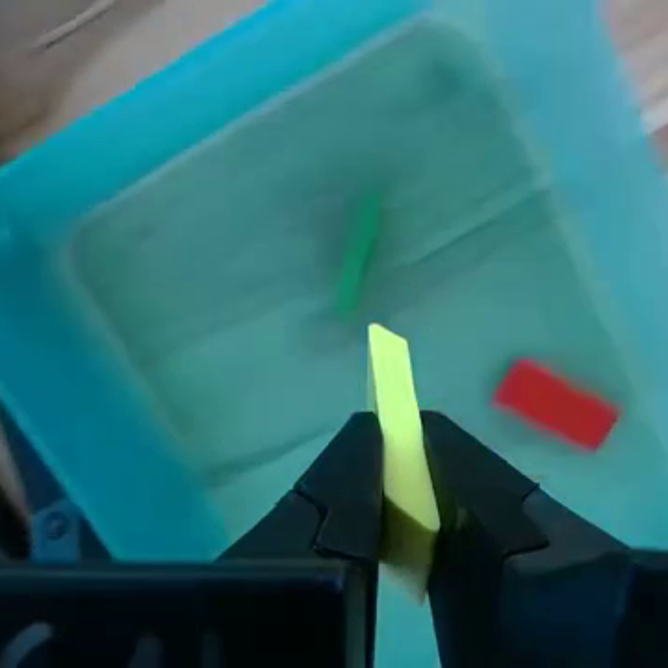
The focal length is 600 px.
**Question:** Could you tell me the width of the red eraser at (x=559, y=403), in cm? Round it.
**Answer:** 2 centimetres

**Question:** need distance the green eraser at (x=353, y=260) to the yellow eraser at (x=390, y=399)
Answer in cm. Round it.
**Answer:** 13 centimetres

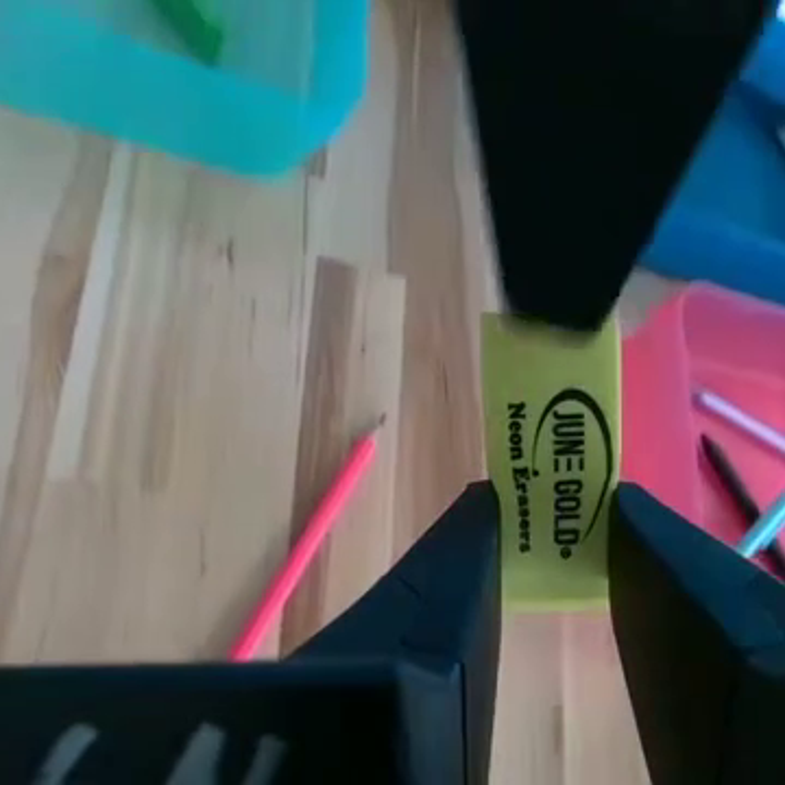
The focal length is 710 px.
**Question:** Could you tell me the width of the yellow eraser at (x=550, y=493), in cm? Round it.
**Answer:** 2 centimetres

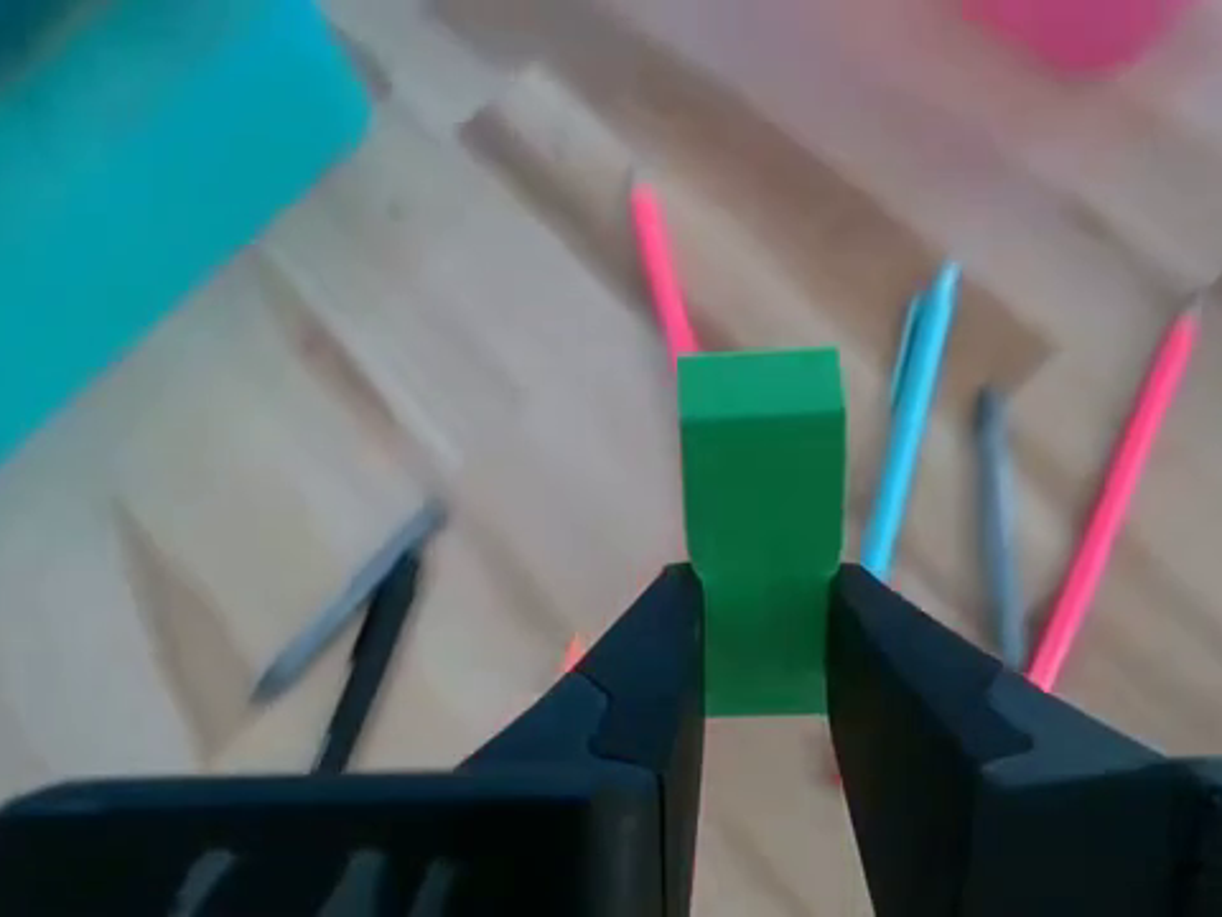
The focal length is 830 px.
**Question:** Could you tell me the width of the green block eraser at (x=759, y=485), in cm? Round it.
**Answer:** 2 centimetres

